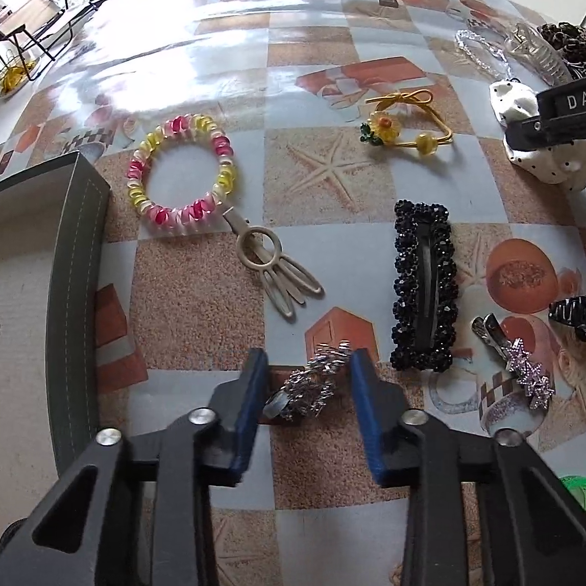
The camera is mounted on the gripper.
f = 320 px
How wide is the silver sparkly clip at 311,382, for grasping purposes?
about 1.9 centimetres

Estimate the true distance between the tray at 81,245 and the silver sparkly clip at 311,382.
about 12.4 centimetres

